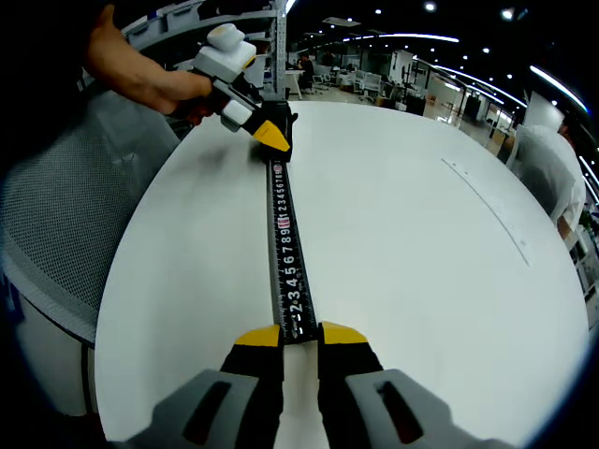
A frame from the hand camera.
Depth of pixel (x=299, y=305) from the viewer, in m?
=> It's roughly 0.12 m from the lens.
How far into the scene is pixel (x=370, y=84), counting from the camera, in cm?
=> Roughly 372 cm from the viewpoint.
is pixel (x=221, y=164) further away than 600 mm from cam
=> No.
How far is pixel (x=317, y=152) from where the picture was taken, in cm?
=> It's 30 cm away.
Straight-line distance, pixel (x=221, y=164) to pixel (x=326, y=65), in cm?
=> About 587 cm apart.
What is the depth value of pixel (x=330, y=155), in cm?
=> Depth: 30 cm.
